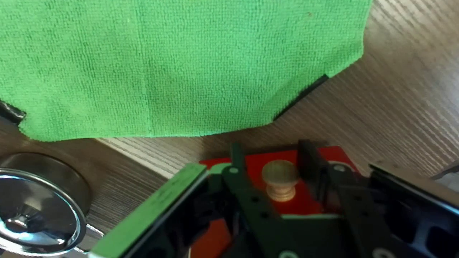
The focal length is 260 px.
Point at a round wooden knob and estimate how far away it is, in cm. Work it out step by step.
Position in the image: (280, 175)
Edges: (277, 160), (284, 202)
Size in pixels = sqrt((284 - 277)^2 + (202 - 160)^2) = 43 px
Real size: about 2.9 cm
Distance from the camera = focal length * real size / size in pixels = 260 * 2.9 / 43 = 17.5 cm
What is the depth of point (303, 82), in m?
0.190
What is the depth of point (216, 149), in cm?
22.4
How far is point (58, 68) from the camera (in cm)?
18.4
